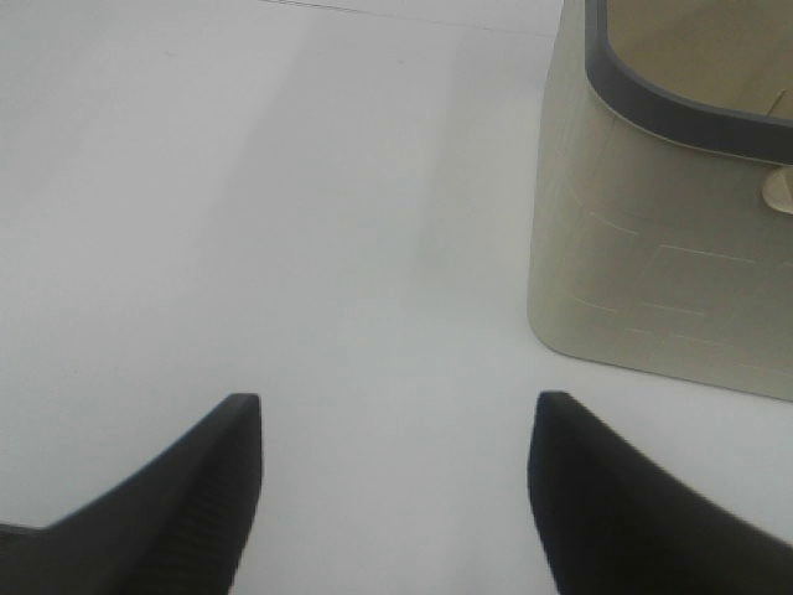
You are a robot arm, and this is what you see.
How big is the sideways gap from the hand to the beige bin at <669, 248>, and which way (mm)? right: 136 millimeters
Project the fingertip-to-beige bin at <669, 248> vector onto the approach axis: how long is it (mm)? 184 millimeters
